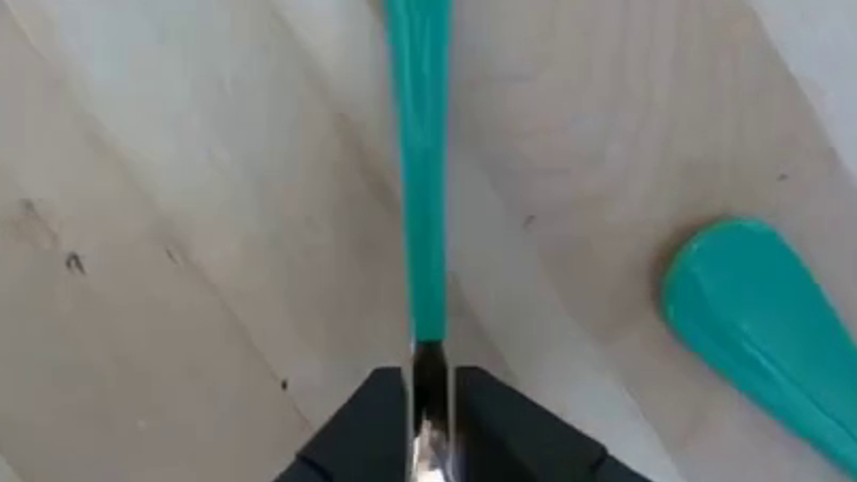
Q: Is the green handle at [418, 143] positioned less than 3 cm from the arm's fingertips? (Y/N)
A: N.
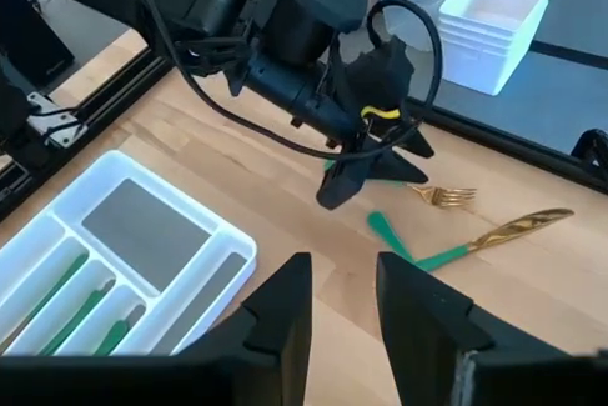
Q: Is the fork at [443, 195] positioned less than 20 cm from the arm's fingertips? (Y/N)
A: N.
